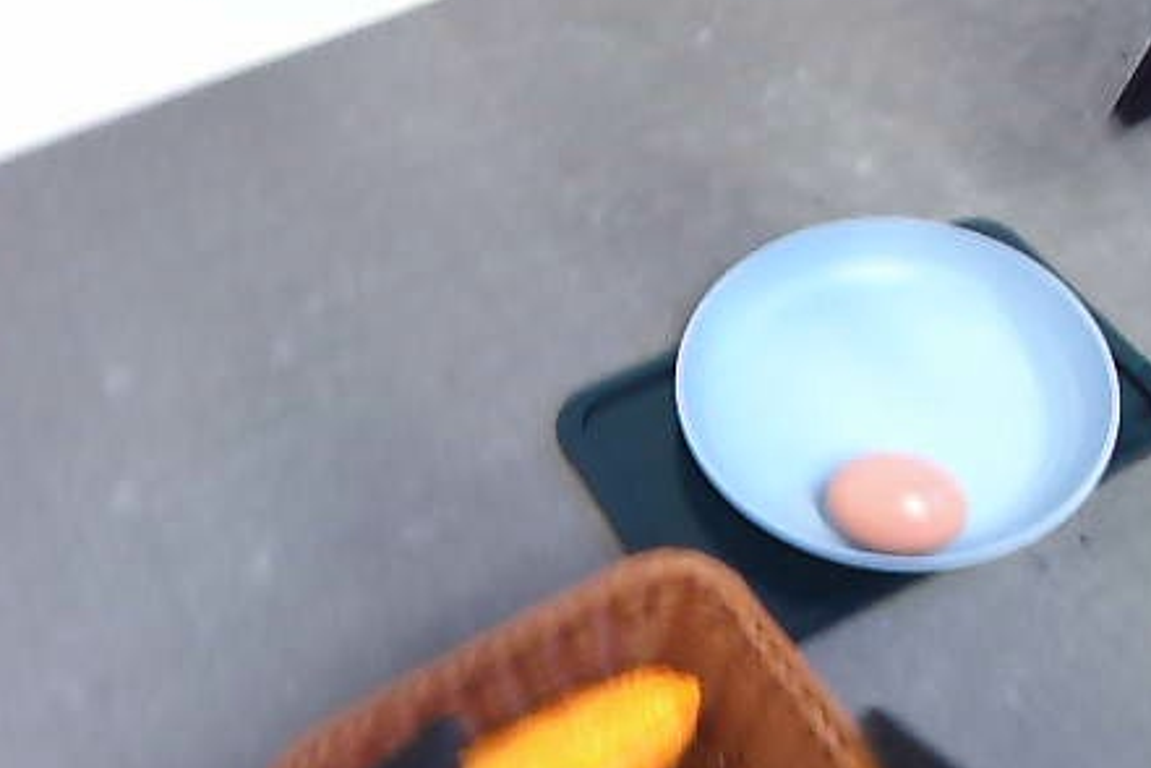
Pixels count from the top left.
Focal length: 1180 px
Query: Drag the basket near (760, 698) horizontally toward the nearest side edge of the frame. Which of its sides is at the back, left or right?
Result: left
Query: Suppose you stand behind the camera facing the same way. Which shoulder, right or left, is the egg near (896, 502) closer to?
Result: right
